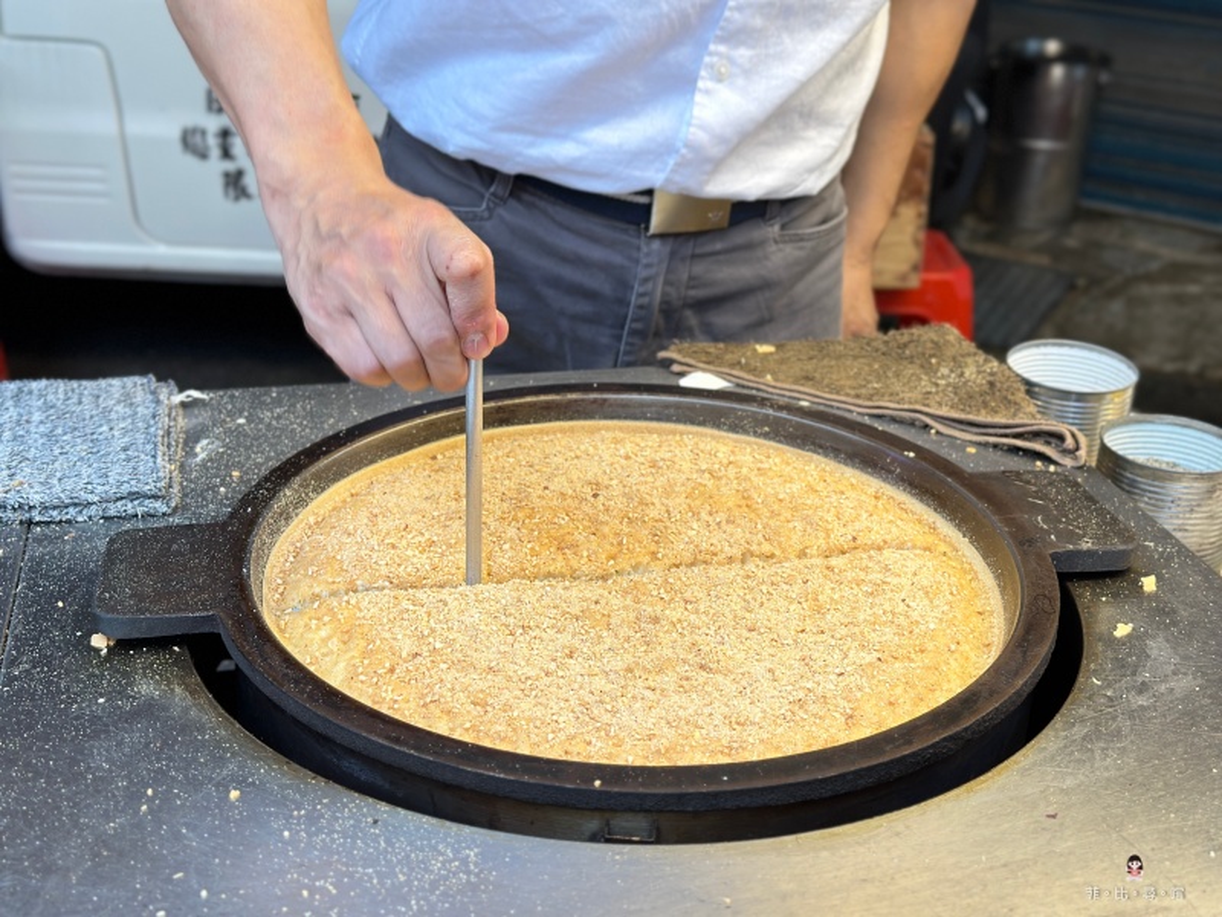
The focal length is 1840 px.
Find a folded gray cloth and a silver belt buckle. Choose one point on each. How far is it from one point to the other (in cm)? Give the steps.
Folded gray cloth: pixel (897, 384), depth ≈ 126.3 cm
Silver belt buckle: pixel (686, 214), depth ≈ 132.6 cm
Difference across the image ≈ 18.9 cm
Depth difference = 132.6 − 126.3 = 6.3 cm
Distance = √(difference across the image² + depth difference²) = √(18.9² + 6.3²) = 19.9 cm
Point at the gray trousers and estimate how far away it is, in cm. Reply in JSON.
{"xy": [630, 271], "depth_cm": 135.4}
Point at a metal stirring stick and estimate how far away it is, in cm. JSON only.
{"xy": [475, 471], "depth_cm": 105.4}
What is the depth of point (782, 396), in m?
1.249
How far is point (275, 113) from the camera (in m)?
1.097
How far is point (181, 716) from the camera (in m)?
0.974
